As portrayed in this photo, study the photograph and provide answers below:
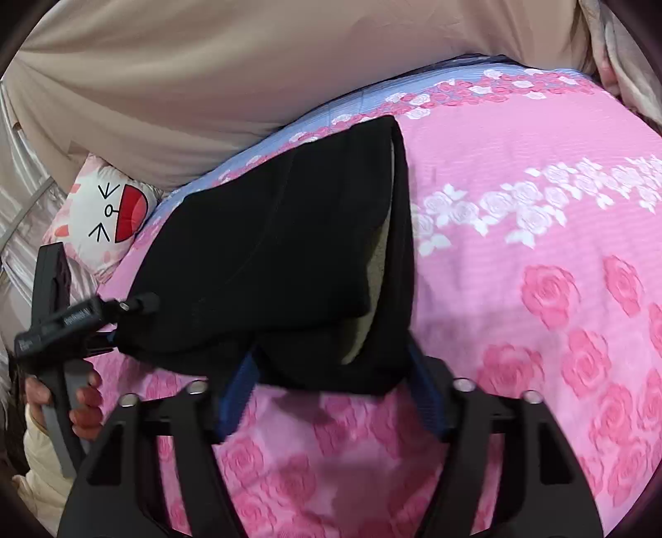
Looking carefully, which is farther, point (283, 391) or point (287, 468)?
point (283, 391)

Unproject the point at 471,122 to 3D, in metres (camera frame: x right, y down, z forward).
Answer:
(0.156, -0.162, 0.212)

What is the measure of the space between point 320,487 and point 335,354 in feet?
0.223

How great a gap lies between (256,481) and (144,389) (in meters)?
0.166

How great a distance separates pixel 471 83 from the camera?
272 mm

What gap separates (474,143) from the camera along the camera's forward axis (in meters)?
0.187

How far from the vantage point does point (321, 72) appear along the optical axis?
1.112 ft

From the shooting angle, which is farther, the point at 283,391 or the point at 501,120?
the point at 501,120

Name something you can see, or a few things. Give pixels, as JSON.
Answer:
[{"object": "bed", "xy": [538, 137]}]

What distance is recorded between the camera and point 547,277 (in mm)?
96

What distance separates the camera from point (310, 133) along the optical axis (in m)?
0.395

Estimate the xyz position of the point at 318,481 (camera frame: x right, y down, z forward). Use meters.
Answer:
(-0.005, 0.098, 0.089)

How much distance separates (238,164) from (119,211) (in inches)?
18.10

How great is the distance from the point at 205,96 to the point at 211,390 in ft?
1.661

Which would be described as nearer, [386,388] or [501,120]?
[386,388]

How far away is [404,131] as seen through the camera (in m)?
0.256

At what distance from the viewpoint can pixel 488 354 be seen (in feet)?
0.304

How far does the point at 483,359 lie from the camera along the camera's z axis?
0.304 ft
